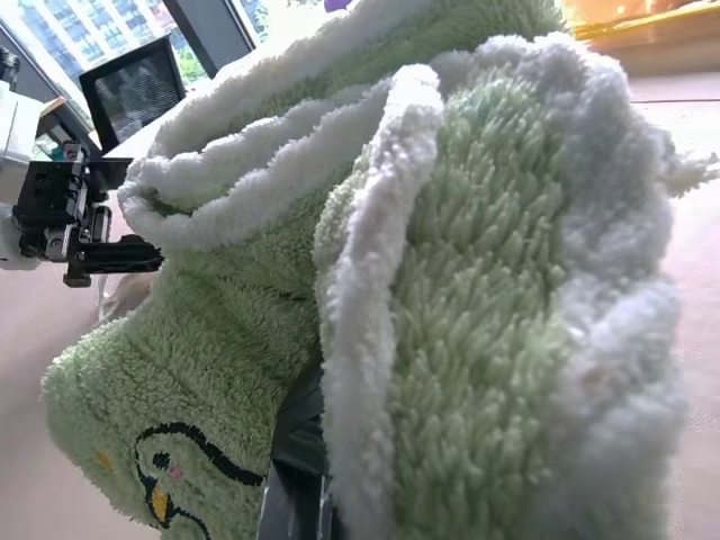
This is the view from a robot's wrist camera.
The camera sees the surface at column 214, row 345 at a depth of 9.1 centimeters.
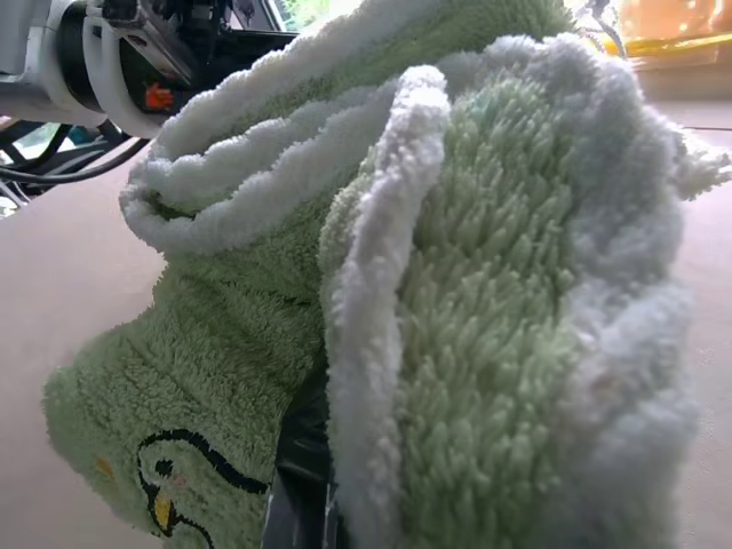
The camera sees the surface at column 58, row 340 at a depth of 29.0 centimeters.
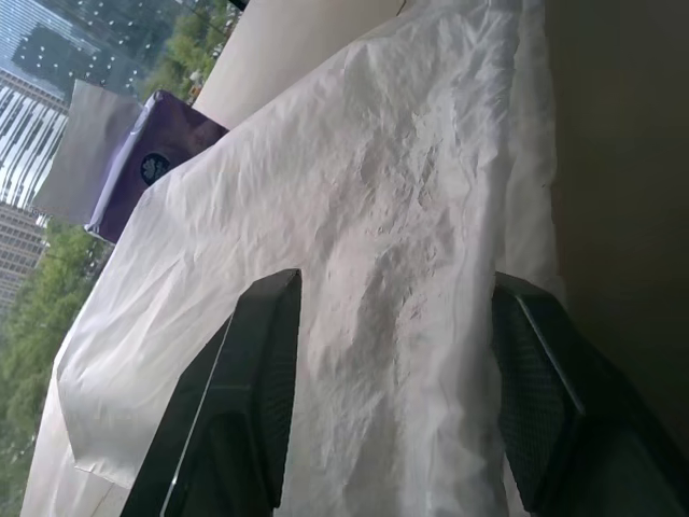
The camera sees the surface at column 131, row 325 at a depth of 19.5 centimeters.
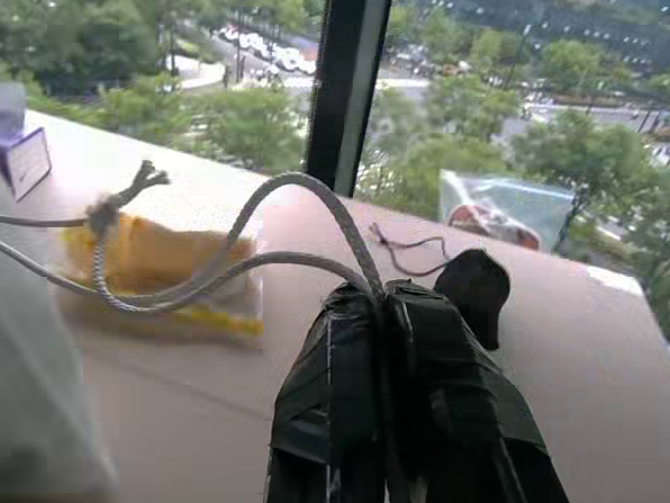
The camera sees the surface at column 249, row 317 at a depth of 38.1 centimeters.
